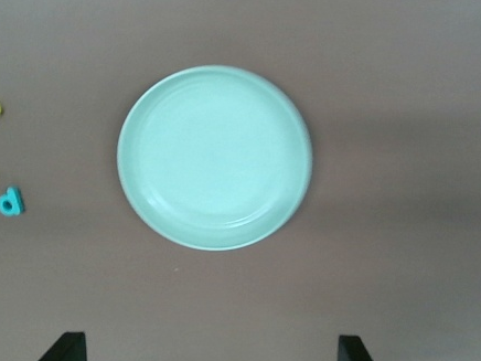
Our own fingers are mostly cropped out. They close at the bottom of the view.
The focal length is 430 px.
Q1. How far away from the fingertips is the blue plate seen at [215, 155]? A rough figure will do.
A1. approx. 313 mm

